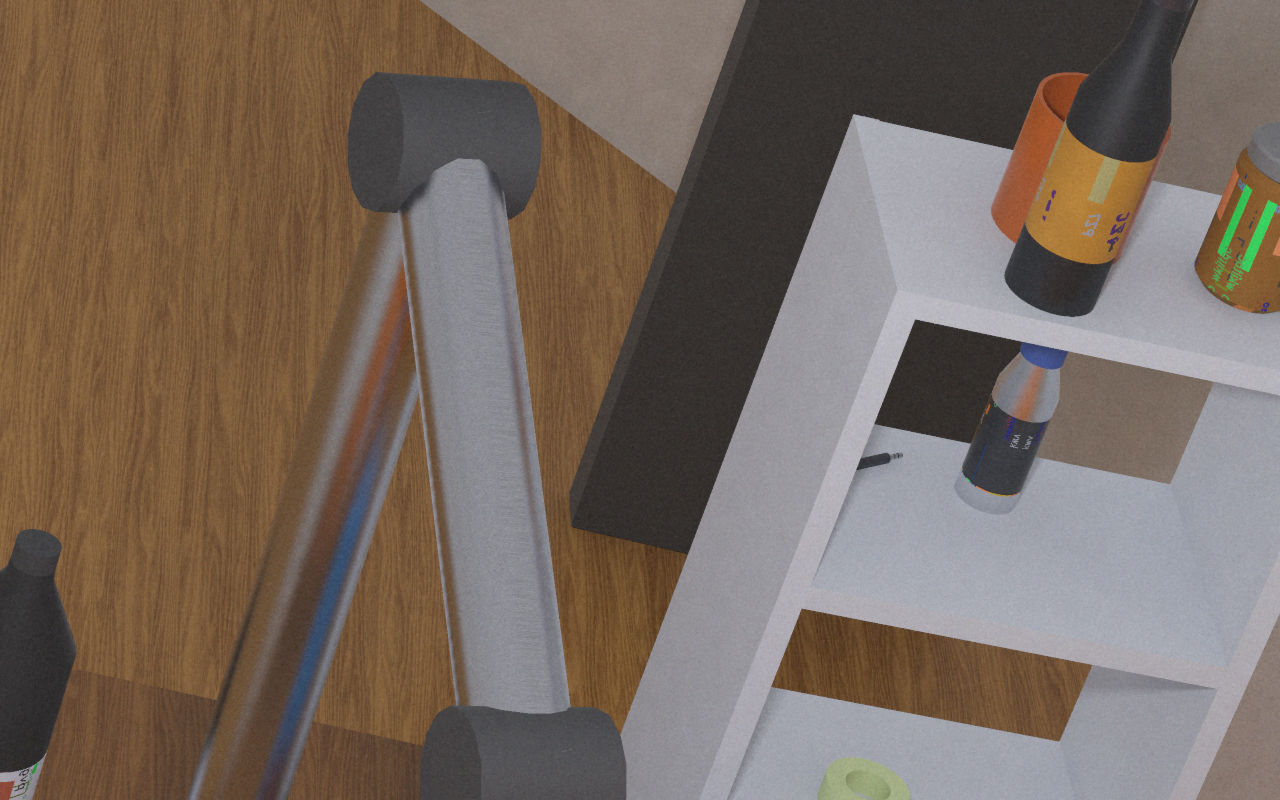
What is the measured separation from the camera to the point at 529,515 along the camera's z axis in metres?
3.077

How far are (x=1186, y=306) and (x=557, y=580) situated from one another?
248.1 cm

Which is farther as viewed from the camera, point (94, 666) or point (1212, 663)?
point (94, 666)

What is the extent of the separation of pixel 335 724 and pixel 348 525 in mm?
2155

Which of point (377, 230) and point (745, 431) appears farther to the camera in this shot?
point (745, 431)

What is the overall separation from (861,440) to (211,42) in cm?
331.1

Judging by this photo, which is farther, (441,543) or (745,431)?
(745,431)

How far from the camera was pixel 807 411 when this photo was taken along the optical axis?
3412 mm

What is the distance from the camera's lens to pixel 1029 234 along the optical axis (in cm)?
329.8

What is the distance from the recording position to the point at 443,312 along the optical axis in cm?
313.1

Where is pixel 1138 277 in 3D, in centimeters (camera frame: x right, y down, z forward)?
(31.5, -7.7, 337.9)

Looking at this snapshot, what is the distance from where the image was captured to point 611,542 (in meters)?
5.890

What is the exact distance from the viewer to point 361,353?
325.7cm

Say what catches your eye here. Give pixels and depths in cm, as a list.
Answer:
- bottle (1011, 430): 349.6 cm

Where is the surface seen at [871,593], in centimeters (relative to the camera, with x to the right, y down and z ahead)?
(14.7, 12.3, 340.8)

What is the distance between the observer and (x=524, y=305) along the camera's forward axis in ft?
20.510

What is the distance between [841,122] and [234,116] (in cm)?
105.8

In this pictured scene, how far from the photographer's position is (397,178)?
3.164 meters
